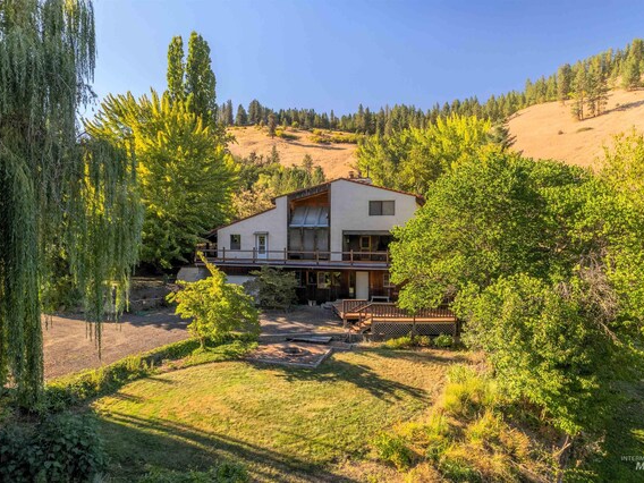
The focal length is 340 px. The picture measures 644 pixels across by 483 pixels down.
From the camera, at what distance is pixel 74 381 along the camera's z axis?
10903 mm

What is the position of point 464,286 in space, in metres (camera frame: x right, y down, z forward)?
(5.47, 1.73, 13.43)

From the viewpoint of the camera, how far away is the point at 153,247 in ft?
80.5

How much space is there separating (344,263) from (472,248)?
9.74 metres

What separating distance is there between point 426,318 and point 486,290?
588 centimetres

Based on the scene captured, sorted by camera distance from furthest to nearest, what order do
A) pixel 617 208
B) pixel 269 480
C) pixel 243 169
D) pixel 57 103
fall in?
pixel 243 169
pixel 617 208
pixel 269 480
pixel 57 103

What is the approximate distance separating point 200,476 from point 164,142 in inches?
914

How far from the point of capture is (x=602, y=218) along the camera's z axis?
440 inches

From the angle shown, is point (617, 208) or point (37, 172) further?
point (617, 208)

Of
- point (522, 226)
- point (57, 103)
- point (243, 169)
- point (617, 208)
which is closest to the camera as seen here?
point (57, 103)

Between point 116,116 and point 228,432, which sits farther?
point 116,116

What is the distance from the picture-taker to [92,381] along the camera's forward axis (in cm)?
1103

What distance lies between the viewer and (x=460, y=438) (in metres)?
9.71

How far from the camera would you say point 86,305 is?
7252 mm

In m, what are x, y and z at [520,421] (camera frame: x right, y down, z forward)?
(6.11, 5.53, 10.76)

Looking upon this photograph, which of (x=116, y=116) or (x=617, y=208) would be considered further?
(x=116, y=116)

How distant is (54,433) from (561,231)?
51.1 feet

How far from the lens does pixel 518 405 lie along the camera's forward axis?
11197mm

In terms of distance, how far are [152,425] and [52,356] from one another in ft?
23.4

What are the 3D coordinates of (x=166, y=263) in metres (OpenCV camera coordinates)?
(-11.07, 1.57, 24.13)

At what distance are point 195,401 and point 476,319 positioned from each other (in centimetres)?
927

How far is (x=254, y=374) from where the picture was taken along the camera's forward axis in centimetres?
1252

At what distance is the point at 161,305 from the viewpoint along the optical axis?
71.6 feet
